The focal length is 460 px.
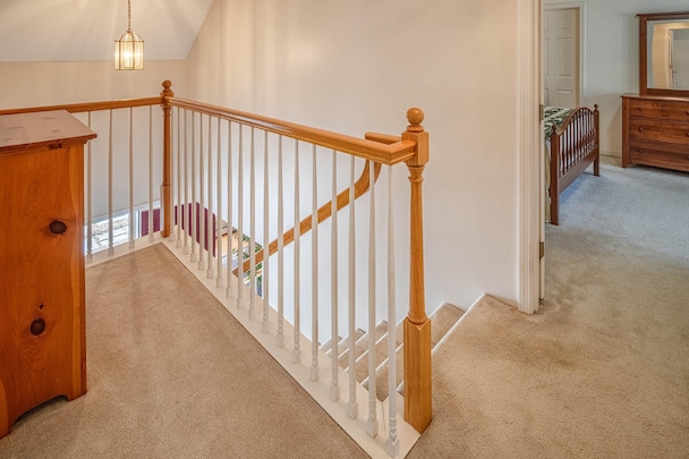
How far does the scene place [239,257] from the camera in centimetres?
230

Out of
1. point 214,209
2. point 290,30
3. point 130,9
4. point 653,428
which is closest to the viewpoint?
point 653,428

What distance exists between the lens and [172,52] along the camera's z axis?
17.1 ft

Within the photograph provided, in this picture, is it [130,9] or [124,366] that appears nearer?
[124,366]

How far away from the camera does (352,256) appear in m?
1.51

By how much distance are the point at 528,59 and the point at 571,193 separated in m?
2.65

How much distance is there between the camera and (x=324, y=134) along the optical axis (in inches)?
59.9

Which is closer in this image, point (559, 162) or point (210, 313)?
point (210, 313)

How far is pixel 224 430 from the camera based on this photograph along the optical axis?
1.52m

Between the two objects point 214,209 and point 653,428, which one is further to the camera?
point 214,209

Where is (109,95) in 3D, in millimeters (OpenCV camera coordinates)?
(-2546, -1449, 4988)

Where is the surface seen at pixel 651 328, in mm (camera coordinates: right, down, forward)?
(1403, 451, 2109)

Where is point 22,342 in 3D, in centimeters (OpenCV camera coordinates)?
(-102, 36, 146)

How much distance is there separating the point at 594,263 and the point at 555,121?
1.88 metres

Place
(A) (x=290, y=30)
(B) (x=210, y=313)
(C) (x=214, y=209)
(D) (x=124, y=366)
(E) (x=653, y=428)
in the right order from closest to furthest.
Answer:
(E) (x=653, y=428), (D) (x=124, y=366), (B) (x=210, y=313), (A) (x=290, y=30), (C) (x=214, y=209)

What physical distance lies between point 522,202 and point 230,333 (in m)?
1.49

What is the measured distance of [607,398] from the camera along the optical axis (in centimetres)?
166

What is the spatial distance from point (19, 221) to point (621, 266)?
299 cm

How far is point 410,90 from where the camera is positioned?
2616mm

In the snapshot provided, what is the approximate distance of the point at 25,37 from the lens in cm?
407

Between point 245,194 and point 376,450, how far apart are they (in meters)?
3.54

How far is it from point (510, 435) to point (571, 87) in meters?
5.40

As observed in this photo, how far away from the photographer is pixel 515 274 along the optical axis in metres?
2.30
